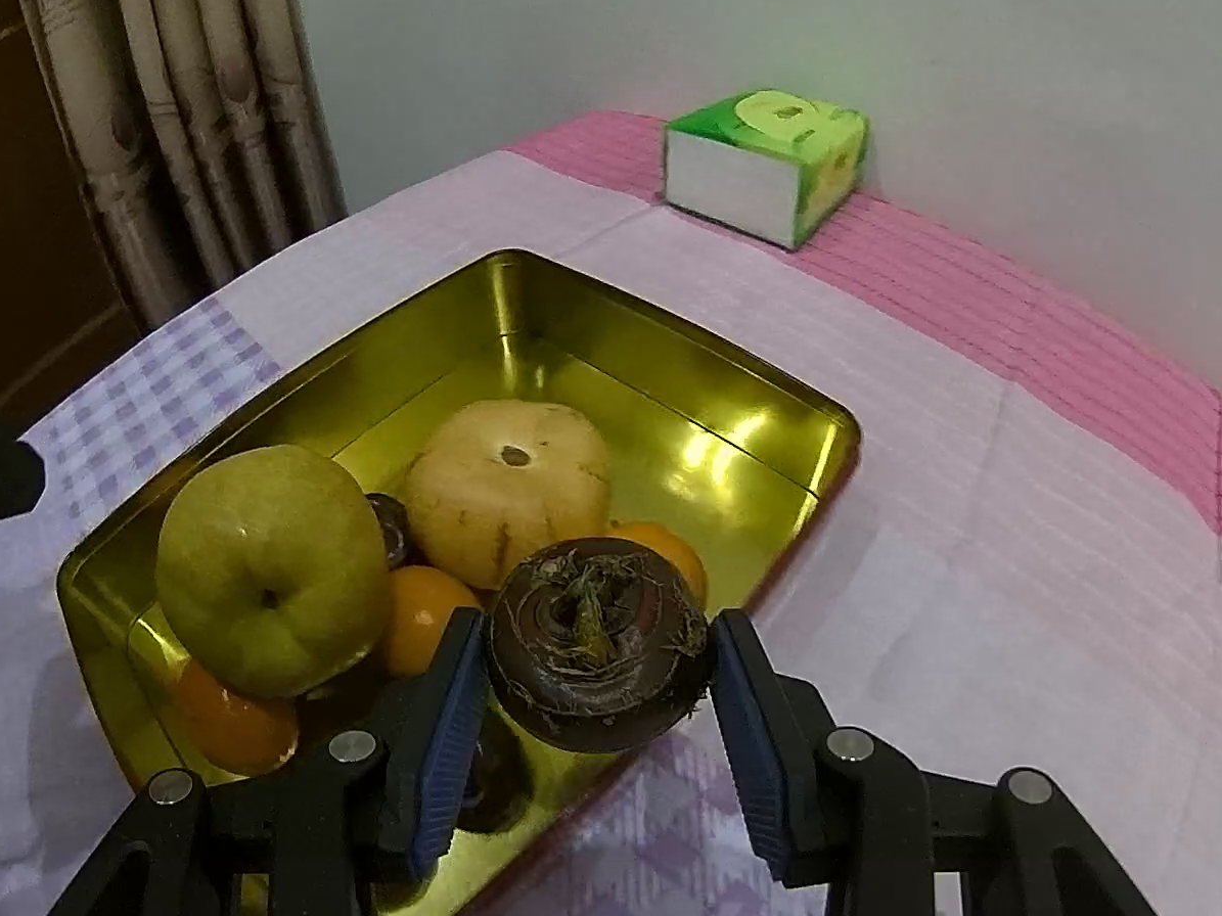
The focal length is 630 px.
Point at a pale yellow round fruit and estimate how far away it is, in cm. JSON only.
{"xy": [505, 483], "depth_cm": 17.9}
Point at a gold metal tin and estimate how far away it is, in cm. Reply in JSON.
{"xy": [705, 355], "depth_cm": 21.7}
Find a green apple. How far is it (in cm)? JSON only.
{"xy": [270, 564], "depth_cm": 12.4}
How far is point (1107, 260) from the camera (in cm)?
28.5
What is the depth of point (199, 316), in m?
0.33
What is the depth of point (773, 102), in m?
0.35
